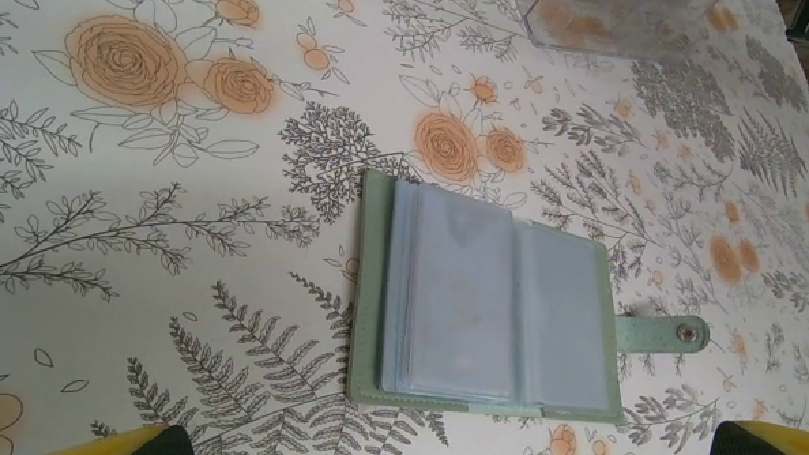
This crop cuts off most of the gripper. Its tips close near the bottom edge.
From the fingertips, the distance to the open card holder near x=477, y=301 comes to 0.154 meters.
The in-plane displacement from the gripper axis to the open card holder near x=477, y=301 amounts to 0.015 meters to the right and 0.055 meters down.
